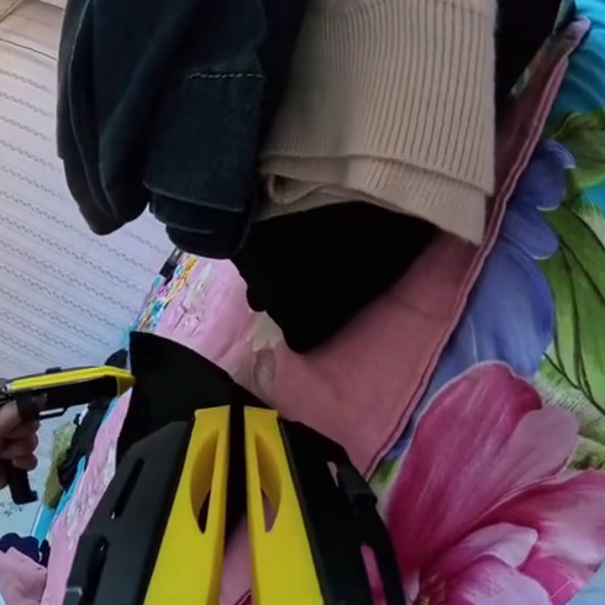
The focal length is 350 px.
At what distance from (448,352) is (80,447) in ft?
5.134

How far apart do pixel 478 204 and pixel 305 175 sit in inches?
3.87

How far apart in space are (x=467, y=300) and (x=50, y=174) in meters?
2.617

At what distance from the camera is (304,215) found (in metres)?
0.246

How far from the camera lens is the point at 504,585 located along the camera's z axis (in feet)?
0.403

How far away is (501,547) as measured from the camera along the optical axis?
0.451ft

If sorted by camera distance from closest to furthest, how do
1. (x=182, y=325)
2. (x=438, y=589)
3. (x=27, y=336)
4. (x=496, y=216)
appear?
(x=438, y=589), (x=496, y=216), (x=182, y=325), (x=27, y=336)

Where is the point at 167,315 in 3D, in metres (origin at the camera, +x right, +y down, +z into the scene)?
(-0.404, 0.026, 1.000)

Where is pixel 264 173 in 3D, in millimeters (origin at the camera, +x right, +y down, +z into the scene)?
(-22, -85, 226)

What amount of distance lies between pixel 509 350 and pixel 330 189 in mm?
131

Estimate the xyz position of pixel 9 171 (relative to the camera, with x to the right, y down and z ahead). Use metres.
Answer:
(-1.864, -1.066, 1.796)

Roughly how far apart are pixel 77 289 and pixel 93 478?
72.15 inches

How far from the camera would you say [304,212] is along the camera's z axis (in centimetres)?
24.4

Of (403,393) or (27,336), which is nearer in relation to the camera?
(403,393)

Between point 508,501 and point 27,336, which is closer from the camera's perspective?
point 508,501

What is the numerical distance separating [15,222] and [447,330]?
2.701 metres

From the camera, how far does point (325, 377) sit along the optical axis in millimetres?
247

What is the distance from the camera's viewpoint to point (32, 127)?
70.90 inches

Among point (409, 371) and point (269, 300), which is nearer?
point (409, 371)

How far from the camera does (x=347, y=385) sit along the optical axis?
226mm

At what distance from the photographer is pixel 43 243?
2.006 metres

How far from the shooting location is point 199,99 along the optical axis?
6.36 inches

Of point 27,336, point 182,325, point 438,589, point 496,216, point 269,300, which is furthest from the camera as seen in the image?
point 27,336
